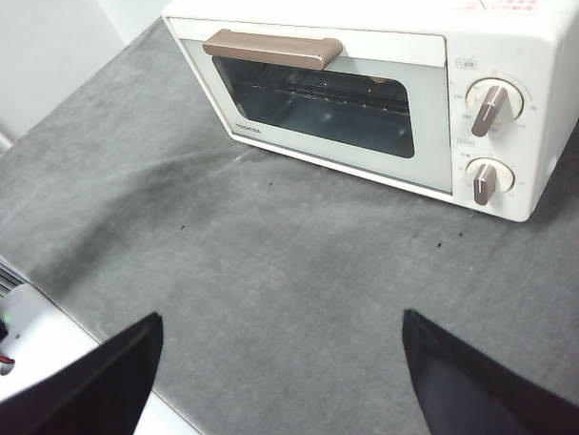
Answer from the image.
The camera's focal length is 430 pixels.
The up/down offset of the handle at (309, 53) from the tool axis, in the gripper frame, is 0.07m up.
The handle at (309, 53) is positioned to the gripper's right.
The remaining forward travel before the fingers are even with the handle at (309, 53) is 0.24m.
